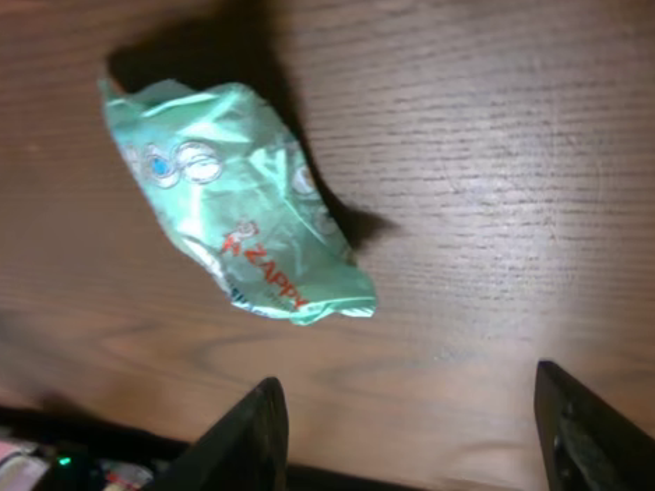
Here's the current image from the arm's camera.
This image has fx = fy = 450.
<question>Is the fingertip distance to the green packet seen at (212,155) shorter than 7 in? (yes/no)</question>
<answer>Yes</answer>
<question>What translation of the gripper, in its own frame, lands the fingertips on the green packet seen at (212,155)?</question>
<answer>2.2 in left, 1.5 in up, 2.4 in forward</answer>
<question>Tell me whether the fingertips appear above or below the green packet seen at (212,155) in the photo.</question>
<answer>Below</answer>
